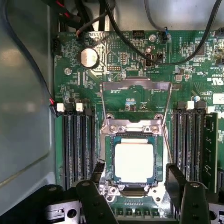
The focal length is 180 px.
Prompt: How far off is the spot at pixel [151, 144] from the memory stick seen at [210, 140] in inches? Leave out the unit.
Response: 2.4

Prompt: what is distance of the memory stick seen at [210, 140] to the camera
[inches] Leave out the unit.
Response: 7.1

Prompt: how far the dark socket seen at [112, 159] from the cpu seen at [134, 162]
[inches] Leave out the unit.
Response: 1.0

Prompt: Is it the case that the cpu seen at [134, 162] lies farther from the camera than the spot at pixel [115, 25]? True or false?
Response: True.

